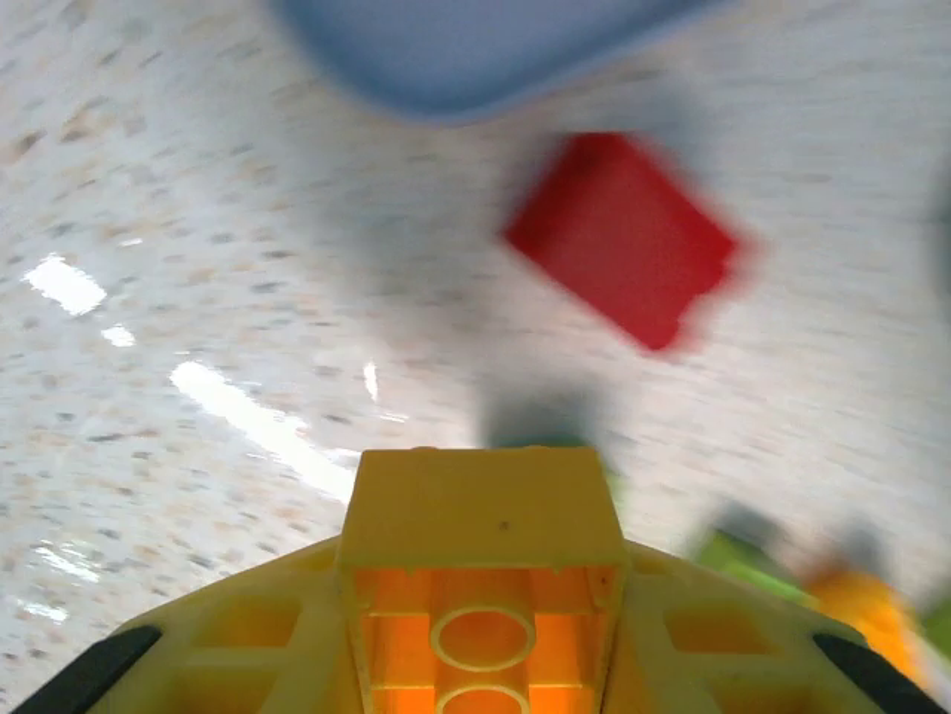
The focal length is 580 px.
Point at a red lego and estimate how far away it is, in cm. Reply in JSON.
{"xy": [624, 237], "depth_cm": 11.3}
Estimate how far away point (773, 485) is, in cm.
18.5
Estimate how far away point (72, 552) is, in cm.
15.0
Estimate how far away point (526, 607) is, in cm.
7.0
